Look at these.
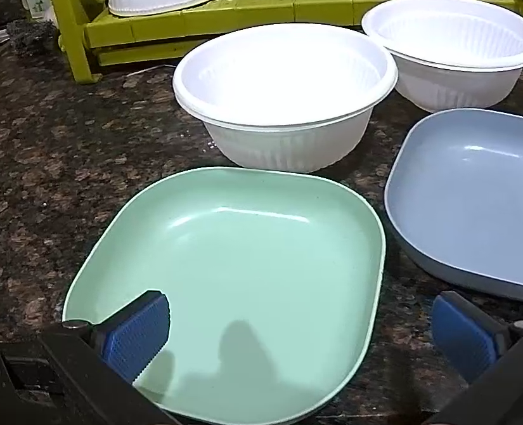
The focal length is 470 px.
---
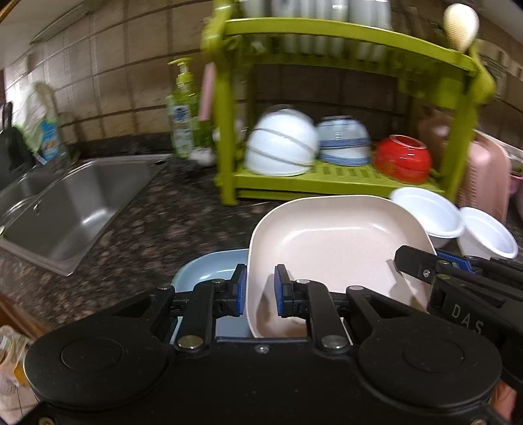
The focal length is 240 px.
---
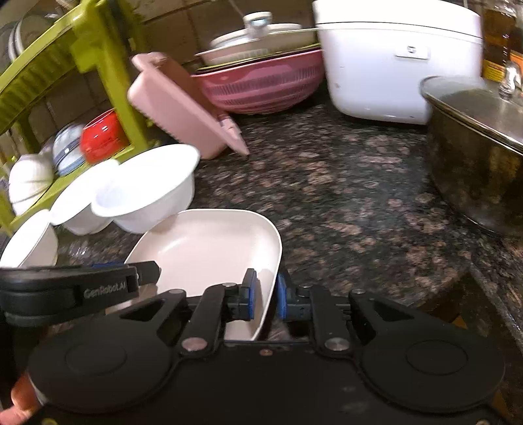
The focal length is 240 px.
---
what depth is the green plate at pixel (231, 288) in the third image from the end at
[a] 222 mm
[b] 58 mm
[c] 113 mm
a
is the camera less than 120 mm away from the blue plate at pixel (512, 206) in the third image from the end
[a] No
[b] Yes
a
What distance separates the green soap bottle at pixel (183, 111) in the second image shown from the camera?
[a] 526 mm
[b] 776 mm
a
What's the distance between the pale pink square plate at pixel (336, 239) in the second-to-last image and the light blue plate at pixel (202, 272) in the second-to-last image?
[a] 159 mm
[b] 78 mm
a
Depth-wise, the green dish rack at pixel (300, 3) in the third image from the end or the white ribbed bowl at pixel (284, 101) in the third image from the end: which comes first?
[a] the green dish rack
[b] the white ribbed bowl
b
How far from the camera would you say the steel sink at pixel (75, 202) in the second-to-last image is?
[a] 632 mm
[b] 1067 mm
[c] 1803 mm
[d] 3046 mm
a
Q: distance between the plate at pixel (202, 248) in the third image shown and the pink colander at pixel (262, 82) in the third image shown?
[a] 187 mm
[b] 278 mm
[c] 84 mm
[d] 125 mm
b
